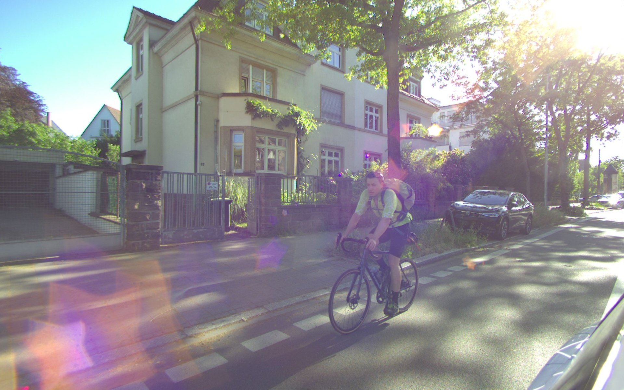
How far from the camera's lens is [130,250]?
6.86 metres

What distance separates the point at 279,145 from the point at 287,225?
18.6 feet

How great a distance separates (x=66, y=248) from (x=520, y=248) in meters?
10.9

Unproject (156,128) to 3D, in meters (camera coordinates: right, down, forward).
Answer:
(-7.53, -3.03, 16.05)

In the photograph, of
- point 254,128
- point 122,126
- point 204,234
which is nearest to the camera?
point 204,234

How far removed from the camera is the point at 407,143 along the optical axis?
2305 centimetres

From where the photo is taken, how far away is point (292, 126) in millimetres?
14826

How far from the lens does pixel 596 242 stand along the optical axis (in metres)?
9.86

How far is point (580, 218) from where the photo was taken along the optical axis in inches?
761

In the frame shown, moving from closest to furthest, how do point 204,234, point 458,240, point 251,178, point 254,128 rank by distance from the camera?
1. point 204,234
2. point 458,240
3. point 251,178
4. point 254,128

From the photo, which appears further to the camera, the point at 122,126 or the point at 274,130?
the point at 122,126

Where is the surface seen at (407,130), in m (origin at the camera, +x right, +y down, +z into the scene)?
(7.39, -4.36, 23.97)

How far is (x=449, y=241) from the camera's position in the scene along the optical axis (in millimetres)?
8933

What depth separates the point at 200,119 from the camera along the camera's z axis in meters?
13.1

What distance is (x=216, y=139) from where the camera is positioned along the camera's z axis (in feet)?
44.6

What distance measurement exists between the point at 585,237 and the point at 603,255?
3.85m

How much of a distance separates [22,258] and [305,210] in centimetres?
677

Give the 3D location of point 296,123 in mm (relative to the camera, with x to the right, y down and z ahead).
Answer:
(-489, -2970, 14588)

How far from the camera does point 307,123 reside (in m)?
15.6

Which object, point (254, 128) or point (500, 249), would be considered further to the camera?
point (254, 128)

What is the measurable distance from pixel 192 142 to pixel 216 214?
20.5ft

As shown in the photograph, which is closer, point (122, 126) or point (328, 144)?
point (328, 144)

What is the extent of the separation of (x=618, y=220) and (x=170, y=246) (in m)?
22.7
